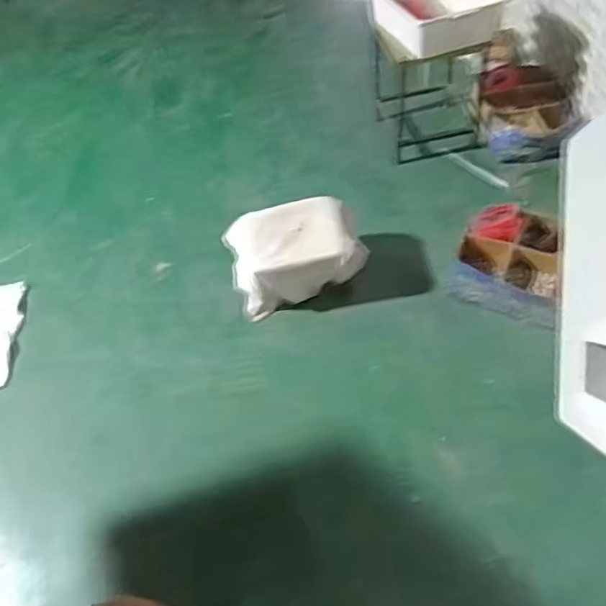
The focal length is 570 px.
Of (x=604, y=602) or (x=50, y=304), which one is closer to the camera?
(x=604, y=602)

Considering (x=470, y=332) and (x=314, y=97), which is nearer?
(x=470, y=332)

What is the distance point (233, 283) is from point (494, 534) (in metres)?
0.841

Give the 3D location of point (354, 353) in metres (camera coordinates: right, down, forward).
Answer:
(0.123, 0.121, 1.374)

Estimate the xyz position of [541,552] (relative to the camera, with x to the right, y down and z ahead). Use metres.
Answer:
(0.423, 0.442, 1.019)

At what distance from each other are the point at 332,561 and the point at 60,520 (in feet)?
1.865

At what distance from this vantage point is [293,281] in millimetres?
1365

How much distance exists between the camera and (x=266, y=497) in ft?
3.773

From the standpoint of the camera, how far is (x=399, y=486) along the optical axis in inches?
44.46

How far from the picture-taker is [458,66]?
181.3cm

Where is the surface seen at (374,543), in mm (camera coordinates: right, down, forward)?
(133, 447, 1070)

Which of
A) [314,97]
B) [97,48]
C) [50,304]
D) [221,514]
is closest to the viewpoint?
[221,514]

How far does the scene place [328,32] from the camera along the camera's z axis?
2.198 meters

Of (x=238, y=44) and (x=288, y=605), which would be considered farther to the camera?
(x=238, y=44)

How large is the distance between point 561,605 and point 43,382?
3.878ft

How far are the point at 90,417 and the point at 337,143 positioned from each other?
1062 mm

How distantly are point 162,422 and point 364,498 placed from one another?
493mm

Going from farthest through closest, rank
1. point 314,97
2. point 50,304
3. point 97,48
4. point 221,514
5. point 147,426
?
point 97,48, point 314,97, point 50,304, point 147,426, point 221,514

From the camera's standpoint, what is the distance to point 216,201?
1.722m

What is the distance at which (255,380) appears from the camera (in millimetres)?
1373

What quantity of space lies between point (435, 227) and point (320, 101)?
2.070ft

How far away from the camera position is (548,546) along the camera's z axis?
40.18 inches

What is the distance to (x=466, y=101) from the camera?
1.820 metres
